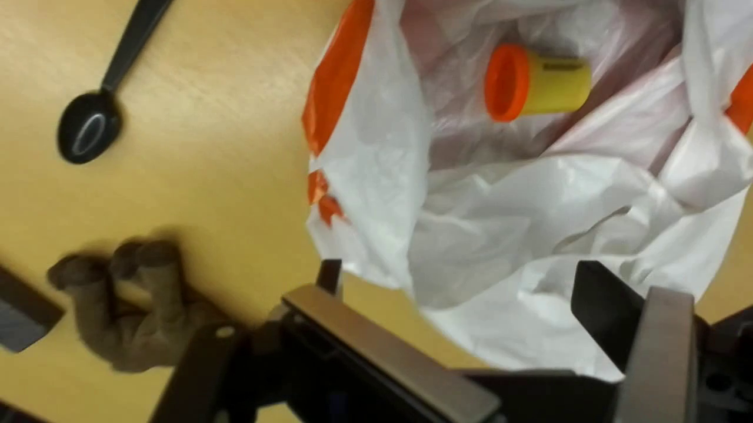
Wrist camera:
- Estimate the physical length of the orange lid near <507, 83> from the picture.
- 5.0 cm
